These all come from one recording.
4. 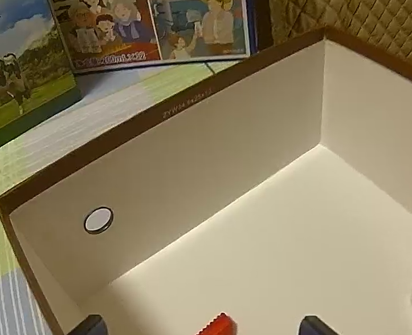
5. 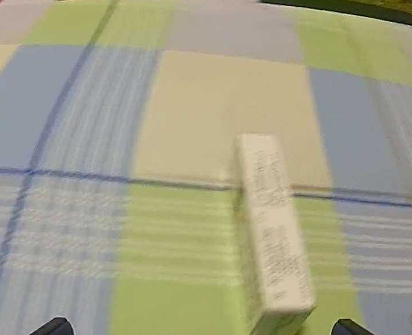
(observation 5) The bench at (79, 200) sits 0.270 m from the camera.
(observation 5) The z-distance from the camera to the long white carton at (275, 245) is 0.212 m.
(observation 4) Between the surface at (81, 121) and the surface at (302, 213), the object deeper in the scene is the surface at (81, 121).
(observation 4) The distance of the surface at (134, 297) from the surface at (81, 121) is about 0.219 m.
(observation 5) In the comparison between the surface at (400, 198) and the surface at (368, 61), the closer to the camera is the surface at (400, 198).
